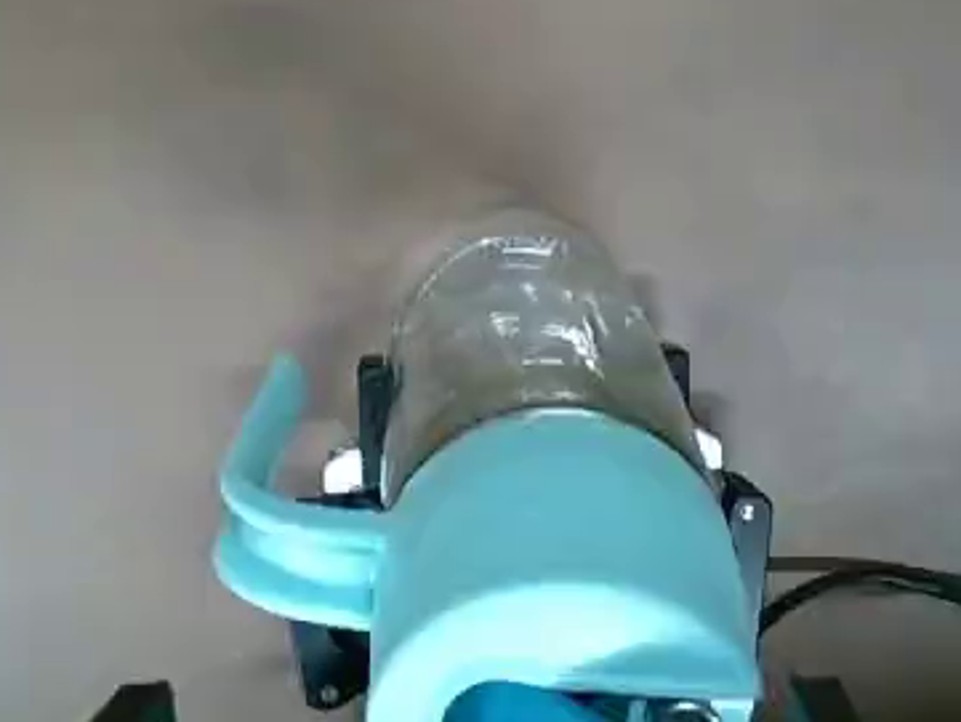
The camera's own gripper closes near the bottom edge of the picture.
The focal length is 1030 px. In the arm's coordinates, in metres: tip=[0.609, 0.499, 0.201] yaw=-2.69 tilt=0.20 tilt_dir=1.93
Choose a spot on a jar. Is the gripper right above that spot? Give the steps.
Jar: pixel (520, 321)
Where the gripper would land: (487, 688)
Error right in the image ≈ 0.001 m
Error up in the image ≈ 0.030 m
Image right, in the arm's axes = (cos(yaw), sin(yaw)) = (cos(-2.69), sin(-2.69)) = (-0.900, -0.436)
Image up, in the arm's axes = (-sin(yaw), cos(yaw)) = (0.436, -0.900)
Move = error right × image right + error up × image up = 0.001 × (-0.900, -0.436) + 0.030 × (0.436, -0.900) = (0.012, -0.027) m
New position = tip + move = (0.609, 0.499) + (0.012, -0.027) = (0.621, 0.472) m
Length of the move = √(0.012² + (-0.027)²) = 0.030 m
Lined up (within 0.02 m)? 0.030 ≥ 0.02, so no
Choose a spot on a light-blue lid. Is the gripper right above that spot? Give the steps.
Light-blue lid: pixel (555, 616)
Where the gripper would land: (487, 688)
Error right in the image ≈ 0.010 m
Error up in the image ≈ 0.024 m
Image right, in the arm's axes = (cos(yaw), sin(yaw)) = (cos(-2.69), sin(-2.69)) = (-0.900, -0.436)
Image up, in the arm's axes = (-sin(yaw), cos(yaw)) = (0.436, -0.900)
Move = error right × image right + error up × image up = 0.010 × (-0.900, -0.436) + 0.024 × (0.436, -0.900) = (0.001, -0.026) m
New position = tip + move = (0.609, 0.499) + (0.001, -0.026) = (0.610, 0.473) m
Length of the move = √(0.001² + (-0.026)²) = 0.026 m
Lined up (within 0.02 m)? 0.026 ≥ 0.02, so no
